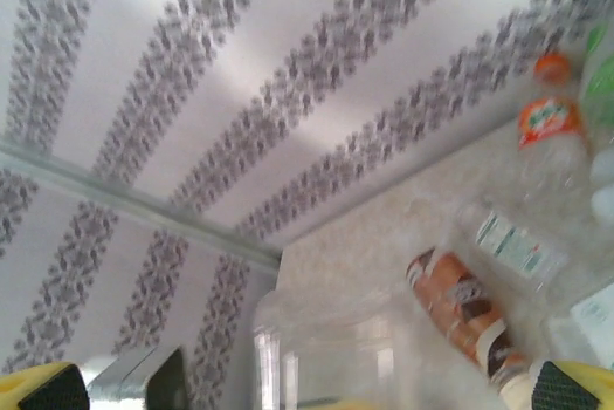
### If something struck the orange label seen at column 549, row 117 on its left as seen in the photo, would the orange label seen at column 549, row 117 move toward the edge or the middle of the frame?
the edge

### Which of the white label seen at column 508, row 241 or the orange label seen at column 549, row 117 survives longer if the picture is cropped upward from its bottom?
the orange label

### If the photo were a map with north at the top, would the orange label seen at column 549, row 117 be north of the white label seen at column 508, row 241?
yes

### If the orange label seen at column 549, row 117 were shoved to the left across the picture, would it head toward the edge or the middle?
the middle

